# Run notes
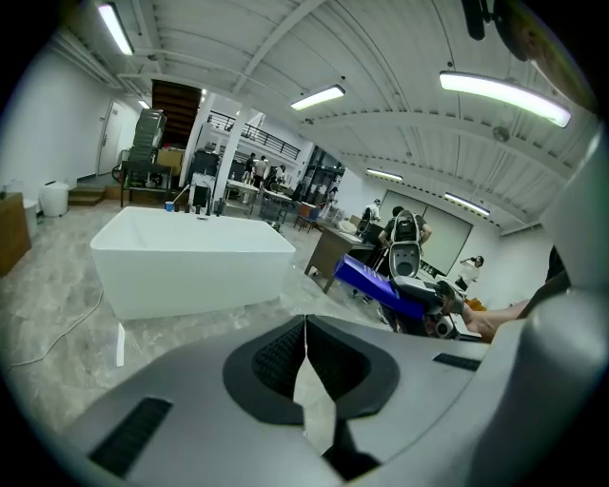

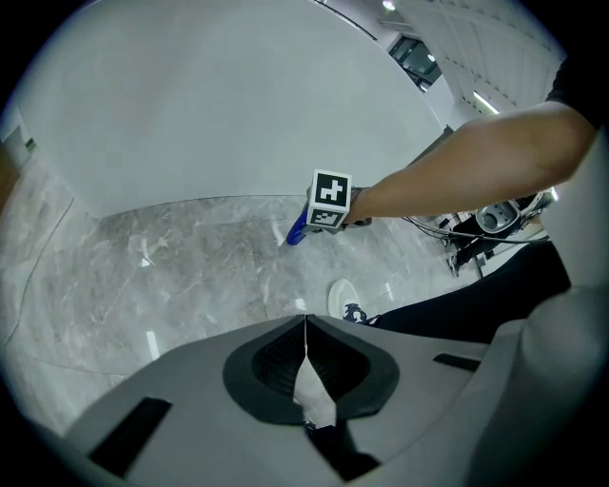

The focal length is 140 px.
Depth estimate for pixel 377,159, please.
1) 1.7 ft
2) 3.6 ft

1)

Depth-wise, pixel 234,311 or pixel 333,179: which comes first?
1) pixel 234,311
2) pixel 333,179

2)

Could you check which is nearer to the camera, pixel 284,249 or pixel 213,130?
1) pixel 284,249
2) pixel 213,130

2)

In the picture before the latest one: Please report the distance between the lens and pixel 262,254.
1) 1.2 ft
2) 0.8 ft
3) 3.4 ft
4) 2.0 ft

3)

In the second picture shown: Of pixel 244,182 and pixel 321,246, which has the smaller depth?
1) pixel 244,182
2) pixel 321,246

1)

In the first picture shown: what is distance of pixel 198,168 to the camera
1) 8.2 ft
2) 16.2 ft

1)

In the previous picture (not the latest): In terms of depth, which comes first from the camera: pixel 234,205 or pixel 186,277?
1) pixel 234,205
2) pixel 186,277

2)

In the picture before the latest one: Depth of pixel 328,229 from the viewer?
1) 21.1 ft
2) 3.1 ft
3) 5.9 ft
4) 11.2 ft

3)

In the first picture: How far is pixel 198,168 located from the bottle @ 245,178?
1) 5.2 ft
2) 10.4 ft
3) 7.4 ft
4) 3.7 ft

4)

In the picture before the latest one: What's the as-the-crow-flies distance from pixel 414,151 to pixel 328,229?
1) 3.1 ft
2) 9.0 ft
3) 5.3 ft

2)

